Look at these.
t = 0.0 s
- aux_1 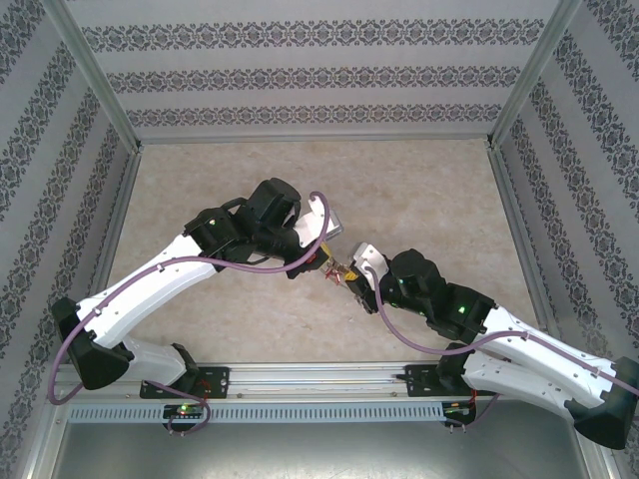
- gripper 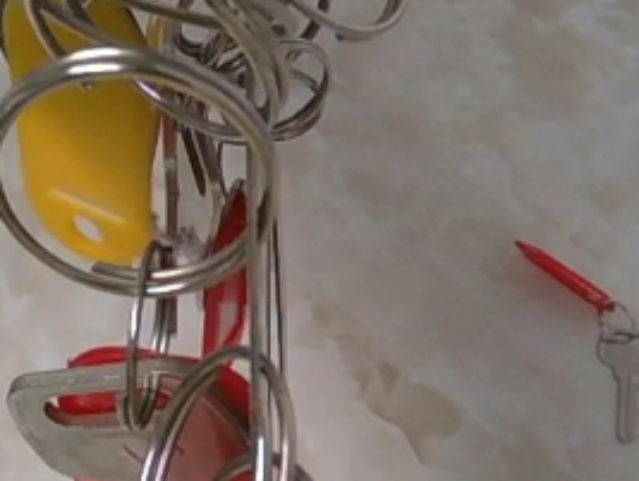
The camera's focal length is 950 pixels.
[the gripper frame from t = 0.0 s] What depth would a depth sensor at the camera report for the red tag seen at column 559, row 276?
Around 39.0 cm
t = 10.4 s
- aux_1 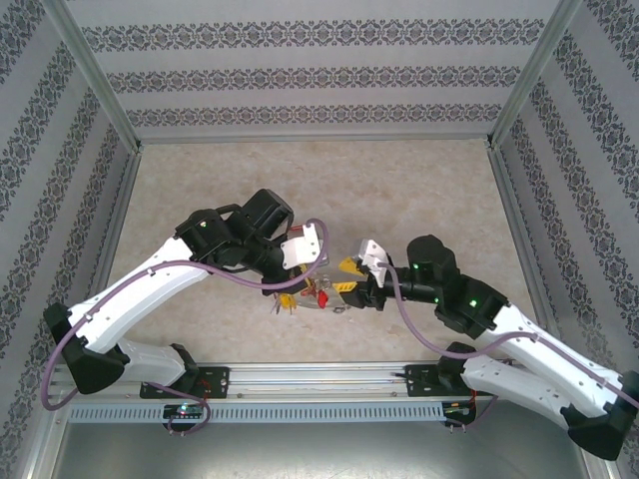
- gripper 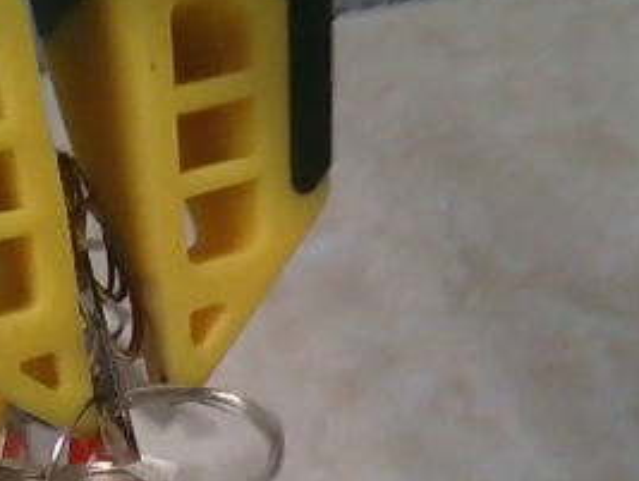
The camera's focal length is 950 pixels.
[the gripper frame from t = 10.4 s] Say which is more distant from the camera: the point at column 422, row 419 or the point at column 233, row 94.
The point at column 422, row 419
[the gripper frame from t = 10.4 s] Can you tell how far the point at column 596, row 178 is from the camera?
Around 57.9 cm
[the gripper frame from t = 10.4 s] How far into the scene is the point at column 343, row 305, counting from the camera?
Around 49.7 cm
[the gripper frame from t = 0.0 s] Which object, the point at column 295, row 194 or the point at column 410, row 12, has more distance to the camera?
The point at column 410, row 12
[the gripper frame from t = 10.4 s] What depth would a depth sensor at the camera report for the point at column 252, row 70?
Around 11.8 cm
